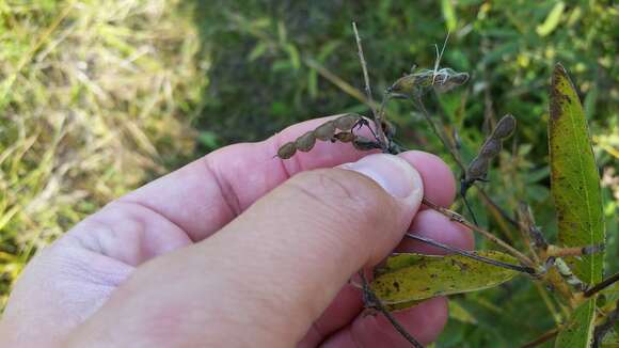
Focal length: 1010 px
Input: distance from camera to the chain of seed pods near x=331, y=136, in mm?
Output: about 258 mm
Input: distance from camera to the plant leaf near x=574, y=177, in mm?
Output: about 254 mm
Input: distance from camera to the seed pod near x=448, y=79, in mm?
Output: about 258 mm
